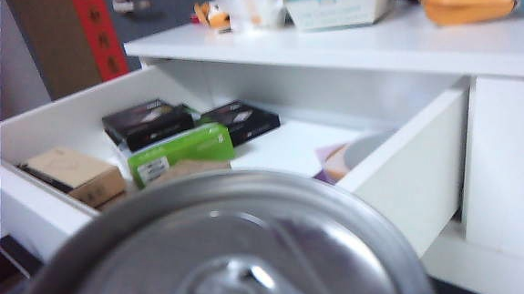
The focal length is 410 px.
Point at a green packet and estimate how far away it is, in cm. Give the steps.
Location: (205, 143)
Opposite edges: (129, 170), (229, 137)
Size in the image = √((229 - 129)² + (170 - 137)²) = 105 px
Real size ≈ 14.2 cm
Distance = focal length × real size / size in the image = 410 × 14.2 / 105 = 55.4 cm
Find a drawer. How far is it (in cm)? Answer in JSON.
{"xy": [410, 179], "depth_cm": 36.2}
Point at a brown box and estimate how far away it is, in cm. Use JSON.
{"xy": [86, 177], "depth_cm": 47.7}
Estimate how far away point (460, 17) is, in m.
0.446
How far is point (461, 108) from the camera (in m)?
0.408
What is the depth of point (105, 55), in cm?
182.1
